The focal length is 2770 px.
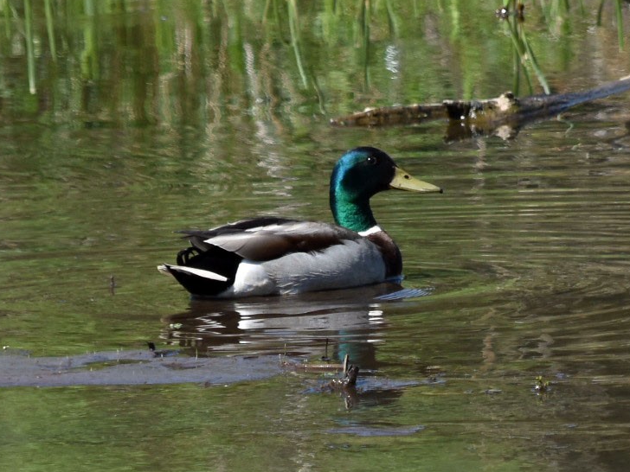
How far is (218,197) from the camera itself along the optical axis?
23.4 metres

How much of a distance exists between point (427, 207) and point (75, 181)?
420 cm

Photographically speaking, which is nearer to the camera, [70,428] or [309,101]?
[70,428]

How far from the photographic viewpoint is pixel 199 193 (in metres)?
23.7

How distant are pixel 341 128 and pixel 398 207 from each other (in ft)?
19.9

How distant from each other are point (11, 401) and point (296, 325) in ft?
12.2

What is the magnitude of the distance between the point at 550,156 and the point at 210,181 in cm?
319

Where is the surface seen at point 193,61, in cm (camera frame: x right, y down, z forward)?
(-159, -228, 3609)

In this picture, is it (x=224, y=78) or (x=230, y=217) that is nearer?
(x=230, y=217)

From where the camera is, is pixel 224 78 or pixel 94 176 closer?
pixel 94 176

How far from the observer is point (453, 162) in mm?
25234

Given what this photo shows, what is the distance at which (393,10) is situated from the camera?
8.75 m

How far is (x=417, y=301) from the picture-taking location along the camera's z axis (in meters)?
16.8

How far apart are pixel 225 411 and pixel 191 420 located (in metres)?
0.26

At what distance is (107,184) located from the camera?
24.8 meters

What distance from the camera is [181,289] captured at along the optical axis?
18516mm

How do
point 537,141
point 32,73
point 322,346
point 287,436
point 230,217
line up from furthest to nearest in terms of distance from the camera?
point 537,141
point 230,217
point 322,346
point 287,436
point 32,73

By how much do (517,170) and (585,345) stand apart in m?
10.8

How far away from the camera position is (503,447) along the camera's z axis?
34.3 ft

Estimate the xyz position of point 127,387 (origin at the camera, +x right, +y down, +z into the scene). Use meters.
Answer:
(-0.86, 0.69, 12.64)

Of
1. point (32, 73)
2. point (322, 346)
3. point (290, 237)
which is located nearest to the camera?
point (32, 73)

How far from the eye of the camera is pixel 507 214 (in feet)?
69.9

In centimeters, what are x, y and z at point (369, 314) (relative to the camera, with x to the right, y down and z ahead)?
(32, 46, 1633)
